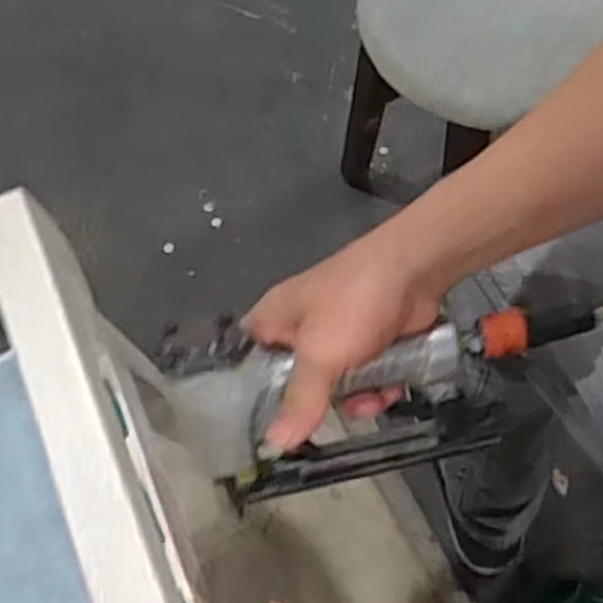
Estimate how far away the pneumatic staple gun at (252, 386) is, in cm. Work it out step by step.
Edges: (170, 425), (468, 354)
Actual size ≈ 18.8 cm
Size in the image = √((468 - 170)² + (425 - 354)²) = 306 px
Focal length ≈ 780 px
Distance = focal length × actual size / size in the image = 780 × 18.8 / 306 = 47.9 cm
